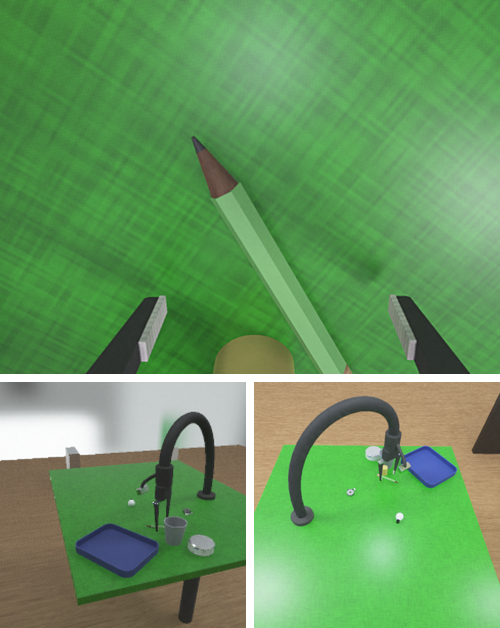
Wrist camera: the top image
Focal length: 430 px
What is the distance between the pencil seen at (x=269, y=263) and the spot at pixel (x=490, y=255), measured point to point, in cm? Approximately 7.7cm.
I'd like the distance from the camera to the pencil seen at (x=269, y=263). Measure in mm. 136mm or so.
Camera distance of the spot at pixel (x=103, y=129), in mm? Around 132mm.
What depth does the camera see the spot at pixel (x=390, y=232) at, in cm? 14.1cm from the camera.
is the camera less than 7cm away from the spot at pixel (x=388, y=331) Nope.
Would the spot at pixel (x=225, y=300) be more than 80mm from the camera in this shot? Yep.
